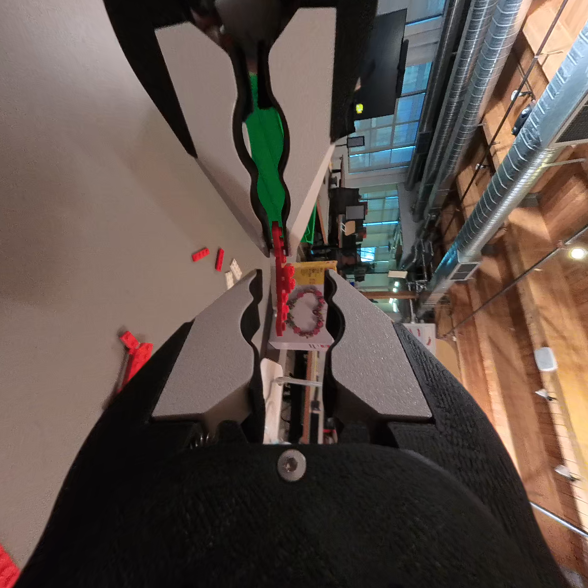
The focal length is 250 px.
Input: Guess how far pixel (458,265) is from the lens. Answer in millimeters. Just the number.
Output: 4032
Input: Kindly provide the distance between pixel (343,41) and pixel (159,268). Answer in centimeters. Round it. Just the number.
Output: 23
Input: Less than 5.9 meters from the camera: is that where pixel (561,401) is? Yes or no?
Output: yes
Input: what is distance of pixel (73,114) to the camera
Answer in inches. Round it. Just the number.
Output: 7
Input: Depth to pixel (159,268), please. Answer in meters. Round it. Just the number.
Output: 0.24
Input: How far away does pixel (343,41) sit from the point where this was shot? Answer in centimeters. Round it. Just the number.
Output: 9
